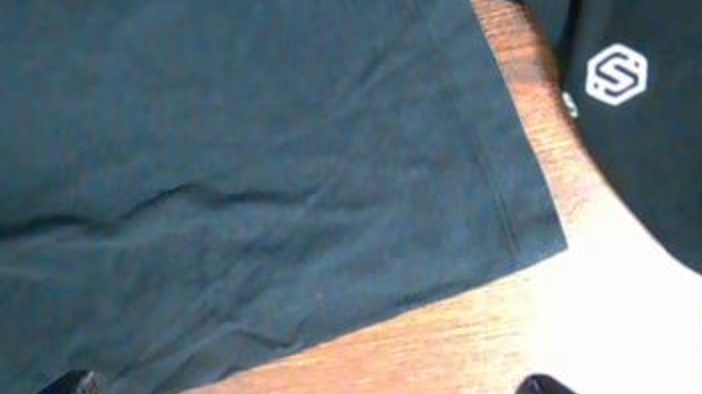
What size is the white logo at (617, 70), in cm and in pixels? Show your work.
Physical size ≈ 2.4 cm
Edge pixels: (617, 45), (617, 105)
Size in the image = 105 − 45 = 60 px
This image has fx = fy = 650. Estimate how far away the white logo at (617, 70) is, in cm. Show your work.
Depth = focal length × physical size ÷ size in the image = 650 × 2.4 ÷ 60 = 26.0 cm
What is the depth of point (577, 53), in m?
0.260
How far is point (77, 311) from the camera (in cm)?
34.9
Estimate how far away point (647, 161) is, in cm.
26.5
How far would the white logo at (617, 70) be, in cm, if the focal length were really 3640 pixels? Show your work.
Depth = focal length × physical size ÷ size in the image = 3640 × 2.4 ÷ 60 = 145.6 cm
